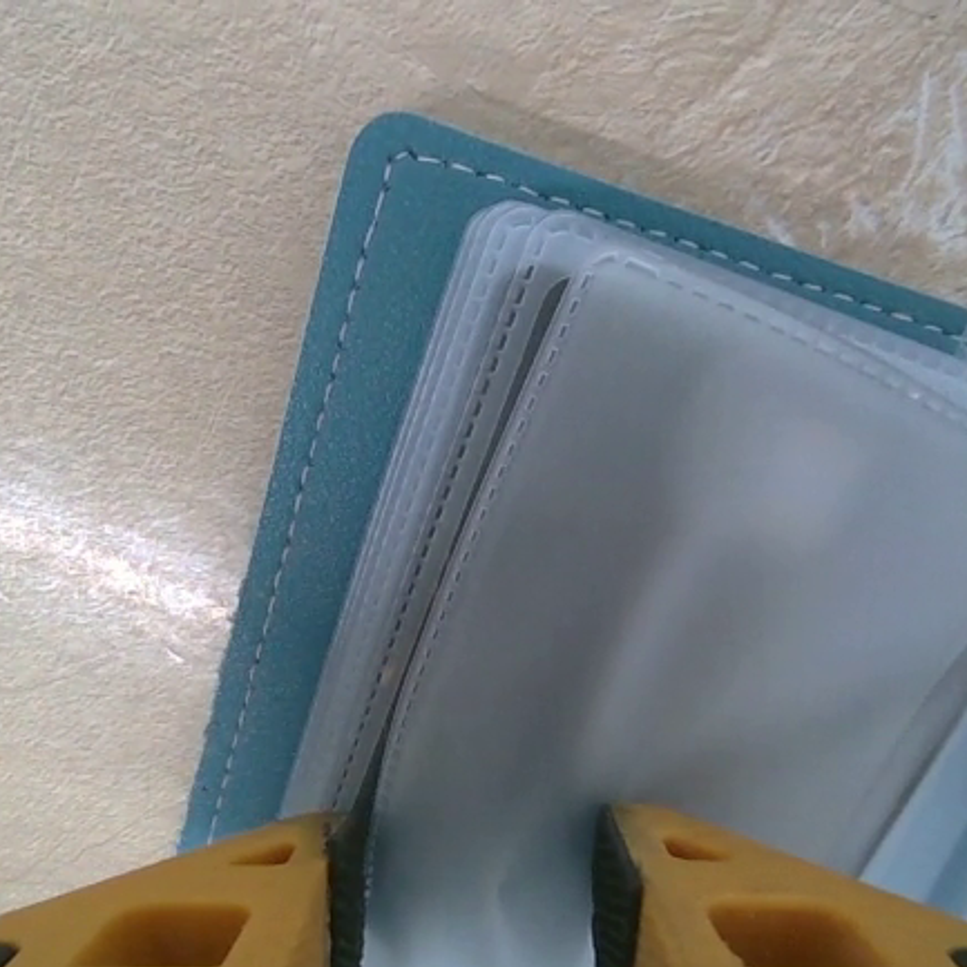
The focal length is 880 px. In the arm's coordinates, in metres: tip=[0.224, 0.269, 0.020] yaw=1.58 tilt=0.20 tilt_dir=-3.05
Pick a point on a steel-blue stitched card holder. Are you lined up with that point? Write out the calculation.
Steel-blue stitched card holder: at (291, 559)
Spot straight below the gripper: (481, 847)
Offset right in the image: about -0.020 m
Offset up in the image: about 0.030 m
Image right, in the arm's axes = (cos(yaw), sin(yaw)) = (cos(1.58), sin(1.58)) = (-0.009, 1.000)
Image up, in the arm's axes = (-sin(yaw), cos(yaw)) = (-1.000, -0.009)
Move = offset right * image right + offset up * image up = -0.020 * (-0.009, 1.000) + 0.030 * (-1.000, -0.009) = (-0.030, -0.020) m
New position = tip + move = (0.224, 0.269) + (-0.030, -0.020) = (0.194, 0.249) m
Distance to move = sqrt((-0.030)^2 + (-0.020)^2) = 0.036 m
Lined up (within 0.02 m)? 0.036 >= 0.02, so no
